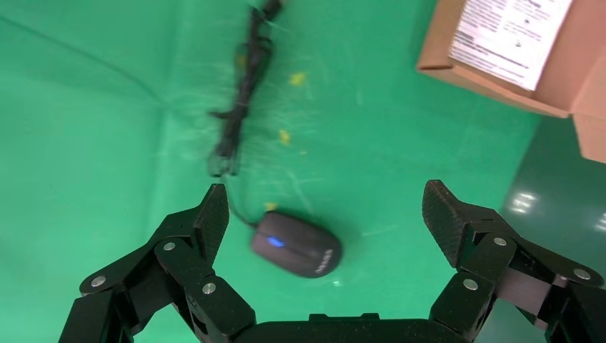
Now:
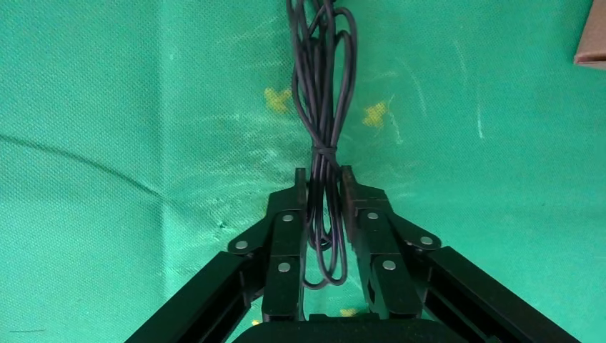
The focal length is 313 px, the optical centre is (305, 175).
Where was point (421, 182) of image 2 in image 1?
[322, 126]
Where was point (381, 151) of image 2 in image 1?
[299, 101]
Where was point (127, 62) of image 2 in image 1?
[161, 24]
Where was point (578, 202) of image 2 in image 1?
[422, 159]
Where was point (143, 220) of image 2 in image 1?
[153, 117]
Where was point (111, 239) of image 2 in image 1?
[132, 125]
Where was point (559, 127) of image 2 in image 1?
[409, 107]
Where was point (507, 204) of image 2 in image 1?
[376, 151]
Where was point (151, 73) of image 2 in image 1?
[173, 32]
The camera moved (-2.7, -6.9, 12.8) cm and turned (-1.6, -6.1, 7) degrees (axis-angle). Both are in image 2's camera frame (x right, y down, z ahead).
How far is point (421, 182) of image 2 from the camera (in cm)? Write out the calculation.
Same point in image 1: (322, 126)
Lens distortion: small
Without the rotation = (322, 126) rotated by (1.6, 6.1, -7) degrees = (349, 113)
Shift in x = 349 - 421 = -72 px
Pixels from centre = 349 - 305 = 44 px
Depth = (focal length * move right - pixels from centre * move ahead) / shift = (313 * (-2.7) - 44 * 12.8) / (-72) = (-845.1 - 563.2) / (-72) = -1408.3 / (-72) = 19.6 cm
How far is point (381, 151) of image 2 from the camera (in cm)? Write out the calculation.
Same point in image 1: (299, 101)
Lens distortion: small
Without the rotation = (299, 101) rotated by (1.6, 6.1, -7) degrees = (323, 91)
Shift in y = 91 - 151 = -60 px
Pixels from centre = 91 - 175 = -84 px
Depth = (focal length * move down - pixels from centre * move ahead) / shift = (313 * (-6.9) - (-84) * 12.8) / (-60) = (-2159.7 - (-1075.2)) / (-60) = -1084.5 / (-60) = 18.1 cm
